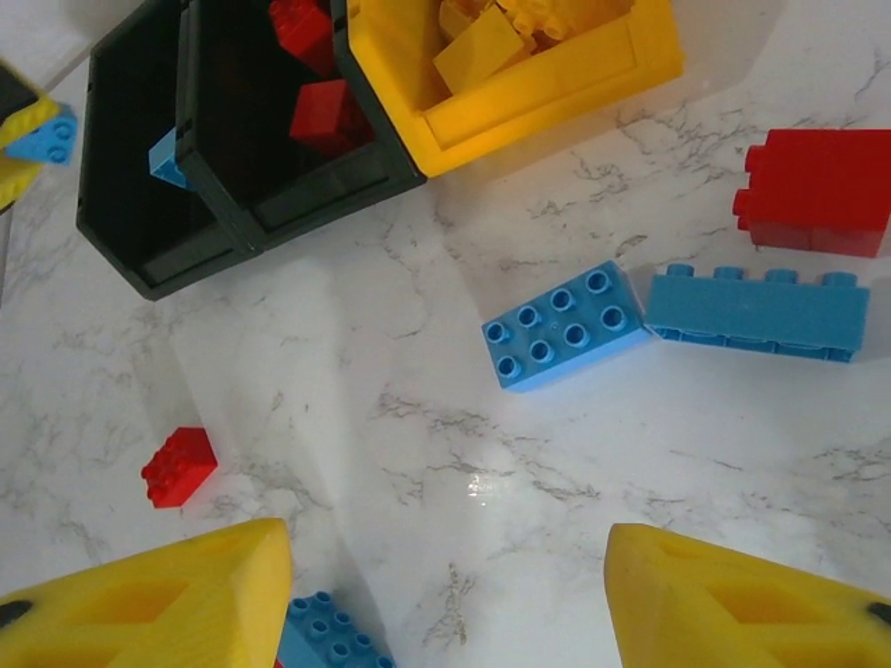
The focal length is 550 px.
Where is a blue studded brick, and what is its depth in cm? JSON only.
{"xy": [564, 324], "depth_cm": 22.5}
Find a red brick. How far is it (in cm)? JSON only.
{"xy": [815, 188], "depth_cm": 17.3}
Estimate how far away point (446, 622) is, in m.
0.252
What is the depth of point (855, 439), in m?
0.182
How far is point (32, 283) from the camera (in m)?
0.579
